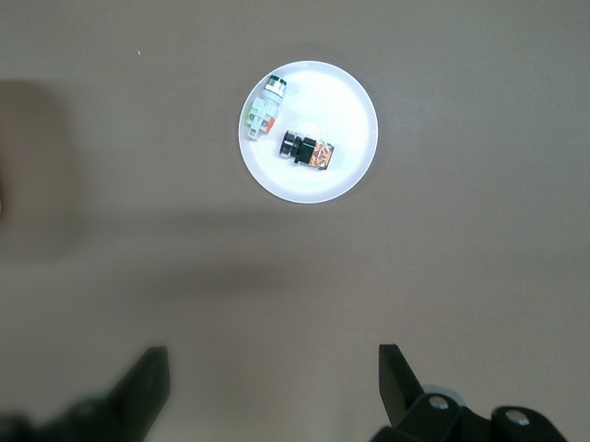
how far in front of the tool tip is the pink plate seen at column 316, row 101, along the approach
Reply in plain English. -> The pink plate seen at column 316, row 101 is 13.2 inches ahead.
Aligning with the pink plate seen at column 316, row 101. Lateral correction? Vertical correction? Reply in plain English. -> 1.6 inches right and 7.2 inches up.
